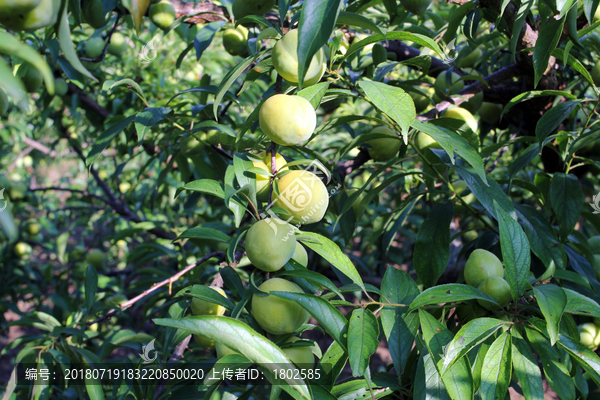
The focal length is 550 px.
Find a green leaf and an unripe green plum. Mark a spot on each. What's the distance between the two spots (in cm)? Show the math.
Green leaf: pixel (397, 315), depth ≈ 44.2 cm
Unripe green plum: pixel (278, 308), depth ≈ 41.3 cm
Gap in the image plane ≈ 9.5 cm
Depth gap = 44.2 − 41.3 = 2.9 cm
Total distance = √(gap in the image plane² + depth gap²) = √(9.5² + 2.9²) = 9.9 cm
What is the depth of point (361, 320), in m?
0.41
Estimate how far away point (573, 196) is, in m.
0.56
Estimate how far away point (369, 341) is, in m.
0.40
